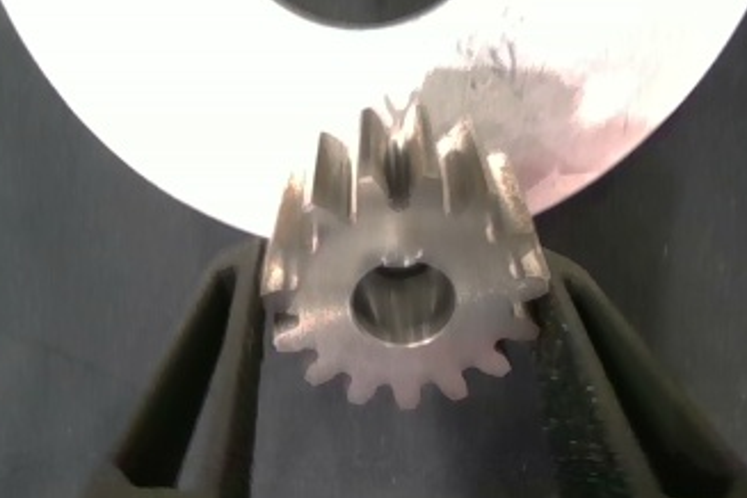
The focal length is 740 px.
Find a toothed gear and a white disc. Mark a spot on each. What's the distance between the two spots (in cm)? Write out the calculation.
Toothed gear: pixel (430, 309), depth: about 11.7 cm
White disc: pixel (563, 53), depth: about 13.1 cm
Difference across the image: about 5.2 cm
Depth difference = 13.1 - 11.7 = 1.4 cm
Total distance = sqrt(difference across the image^2 + depth difference^2) = sqrt(5.2^2 + 1.4^2) = 5.4 cm
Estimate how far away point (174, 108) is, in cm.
14.1
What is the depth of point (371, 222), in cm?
10.3
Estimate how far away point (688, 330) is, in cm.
16.5
